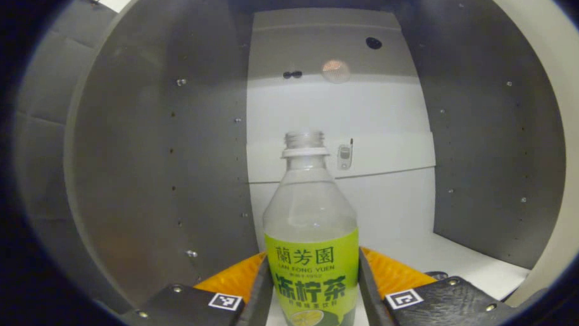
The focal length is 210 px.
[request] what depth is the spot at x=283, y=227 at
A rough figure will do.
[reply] 0.11 m.
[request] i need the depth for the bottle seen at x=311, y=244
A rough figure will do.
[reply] 0.10 m.
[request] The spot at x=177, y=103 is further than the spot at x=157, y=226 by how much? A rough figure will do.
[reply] 0.03 m.
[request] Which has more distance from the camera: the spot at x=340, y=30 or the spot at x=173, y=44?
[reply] The spot at x=340, y=30.
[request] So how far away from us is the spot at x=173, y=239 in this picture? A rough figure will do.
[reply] 0.13 m.
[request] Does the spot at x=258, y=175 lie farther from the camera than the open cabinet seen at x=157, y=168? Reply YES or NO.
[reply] YES.
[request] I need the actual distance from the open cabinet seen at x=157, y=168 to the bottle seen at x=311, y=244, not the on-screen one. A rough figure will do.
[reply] 0.12 m.
